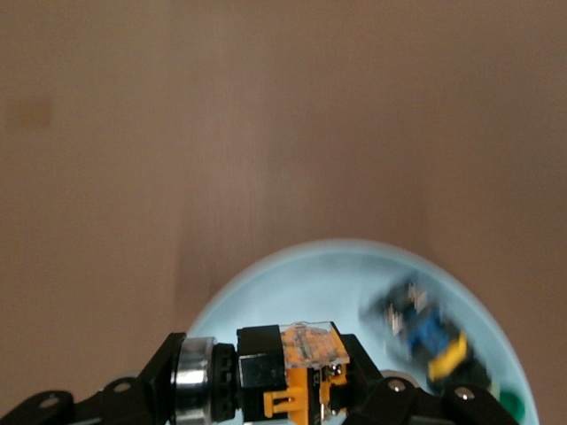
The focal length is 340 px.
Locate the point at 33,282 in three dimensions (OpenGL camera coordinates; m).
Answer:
(-0.147, -0.039, -0.197)

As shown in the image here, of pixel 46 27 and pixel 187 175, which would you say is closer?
pixel 187 175

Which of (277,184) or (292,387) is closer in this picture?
(292,387)

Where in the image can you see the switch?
(297, 367)

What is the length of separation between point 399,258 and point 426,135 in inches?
3.55

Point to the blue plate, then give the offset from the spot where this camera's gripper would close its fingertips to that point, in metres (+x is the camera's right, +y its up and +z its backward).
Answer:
(292, 279), offset (0.014, 0.027, -0.029)

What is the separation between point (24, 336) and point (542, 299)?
0.969 feet

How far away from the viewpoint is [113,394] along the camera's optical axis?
107mm

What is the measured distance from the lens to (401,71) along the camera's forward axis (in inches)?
9.23

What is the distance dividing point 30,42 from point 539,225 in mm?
358

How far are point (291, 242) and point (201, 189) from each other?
6.5cm

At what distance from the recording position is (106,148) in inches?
8.62

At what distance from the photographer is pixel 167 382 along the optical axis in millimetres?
124

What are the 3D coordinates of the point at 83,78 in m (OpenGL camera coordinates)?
(-0.138, 0.094, -0.232)

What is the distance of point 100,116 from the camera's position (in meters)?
0.224

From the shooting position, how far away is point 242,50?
238 mm

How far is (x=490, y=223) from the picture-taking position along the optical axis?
0.682ft

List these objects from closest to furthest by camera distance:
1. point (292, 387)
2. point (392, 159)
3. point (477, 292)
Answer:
point (292, 387) < point (477, 292) < point (392, 159)

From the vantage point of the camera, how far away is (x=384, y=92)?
0.755ft
